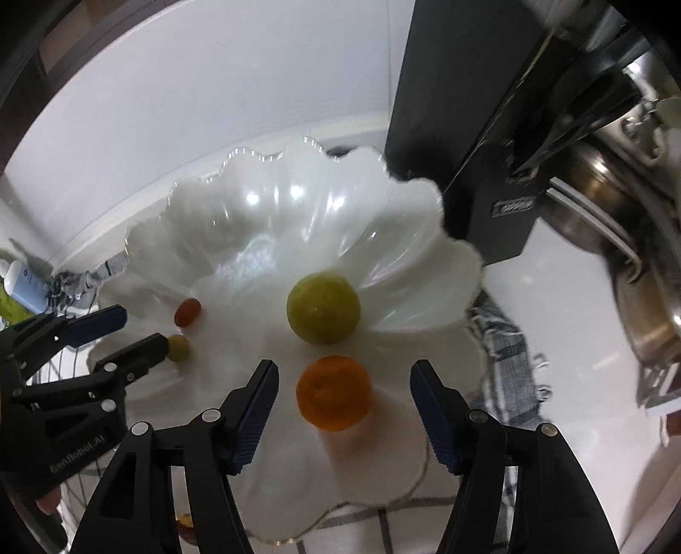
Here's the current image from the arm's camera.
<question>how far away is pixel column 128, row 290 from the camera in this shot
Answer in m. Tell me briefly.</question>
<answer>0.172 m from the camera.</answer>
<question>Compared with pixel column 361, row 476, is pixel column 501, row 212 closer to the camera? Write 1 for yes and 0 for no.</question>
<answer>0</answer>
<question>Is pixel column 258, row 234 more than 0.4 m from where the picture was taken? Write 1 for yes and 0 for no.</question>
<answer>0</answer>
